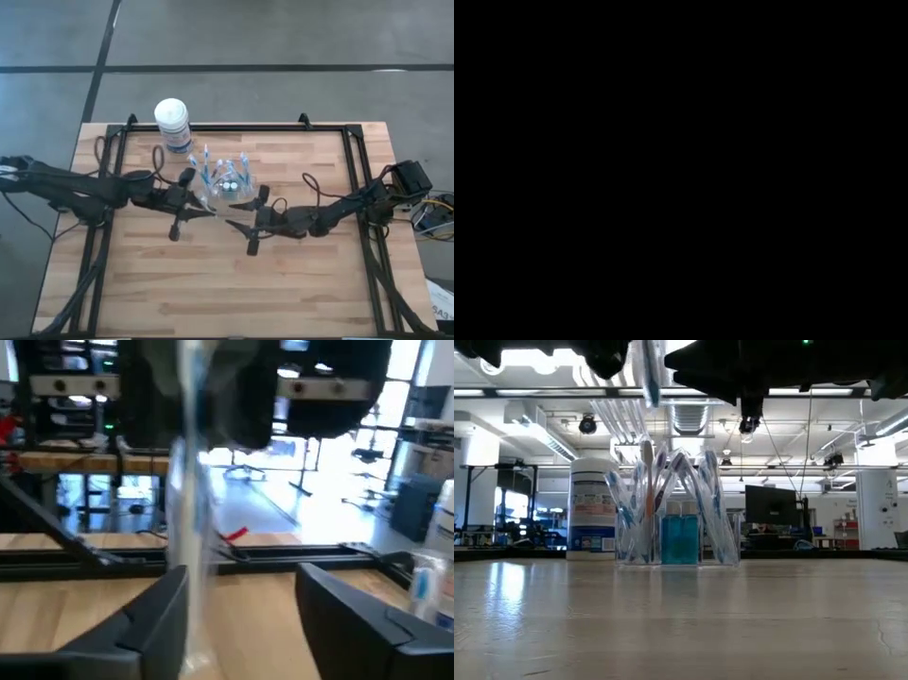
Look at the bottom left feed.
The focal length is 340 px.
Measured along the approach axis, the fingertips are short of the held toothbrush at (193, 517) by 41 mm.
The gripper is lined up with the held toothbrush at (193, 517) once it moves 21 mm to the left and 8 mm up.
